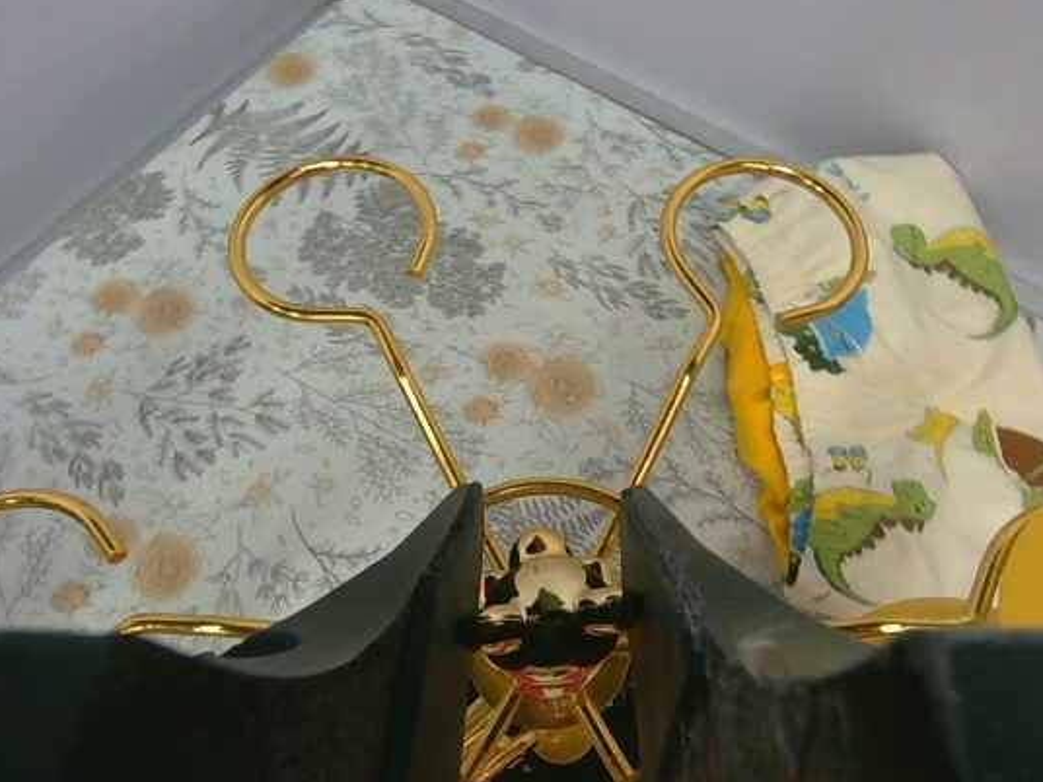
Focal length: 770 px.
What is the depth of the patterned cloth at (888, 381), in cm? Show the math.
Actual span: about 18.9 cm
Edge pixels: (740, 429), (1033, 335)
Span in the image = sqrt((1033 - 740)^2 + (429 - 335)^2) = 308 px
Depth = focal length * actual span / span in the image = 770 * 18.9 / 308 = 47.2 cm
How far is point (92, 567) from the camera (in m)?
0.45
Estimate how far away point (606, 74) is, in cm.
62.8
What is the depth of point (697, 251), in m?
0.55
